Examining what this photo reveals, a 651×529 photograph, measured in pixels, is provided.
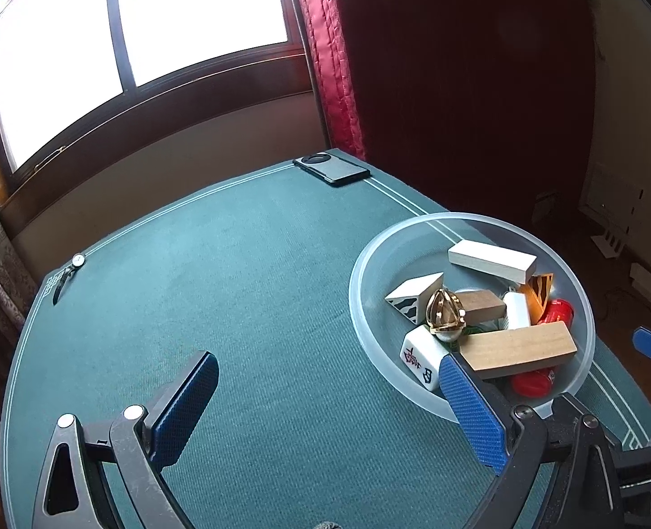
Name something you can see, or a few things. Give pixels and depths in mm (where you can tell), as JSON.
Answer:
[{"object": "green felt table", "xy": [259, 283], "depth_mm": 283}, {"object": "wristwatch", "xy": [68, 274]}, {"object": "dark phone", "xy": [331, 170], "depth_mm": 467}, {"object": "black-and-white wedge", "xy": [414, 295], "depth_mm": 199}]

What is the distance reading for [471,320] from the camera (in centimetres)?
18.4

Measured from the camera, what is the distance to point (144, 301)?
0.284 metres

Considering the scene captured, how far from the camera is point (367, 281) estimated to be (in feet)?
0.764

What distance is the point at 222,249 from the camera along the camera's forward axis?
0.339m

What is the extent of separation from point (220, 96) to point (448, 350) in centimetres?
69.8

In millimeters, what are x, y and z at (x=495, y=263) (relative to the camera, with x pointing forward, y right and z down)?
(217, 153, -2)

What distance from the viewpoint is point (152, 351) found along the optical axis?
0.229 meters

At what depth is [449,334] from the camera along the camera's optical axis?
0.553 ft

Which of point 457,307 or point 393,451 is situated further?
point 457,307

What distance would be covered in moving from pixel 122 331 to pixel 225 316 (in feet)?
0.458

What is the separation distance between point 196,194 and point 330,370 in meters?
0.450

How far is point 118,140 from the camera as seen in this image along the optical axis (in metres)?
0.493

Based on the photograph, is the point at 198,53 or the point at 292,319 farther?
the point at 198,53

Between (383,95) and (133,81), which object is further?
(133,81)

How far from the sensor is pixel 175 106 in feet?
1.703

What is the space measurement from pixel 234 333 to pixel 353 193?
0.896 feet

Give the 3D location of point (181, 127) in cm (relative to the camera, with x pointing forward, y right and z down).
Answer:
(55.3, -35.3, -34.0)
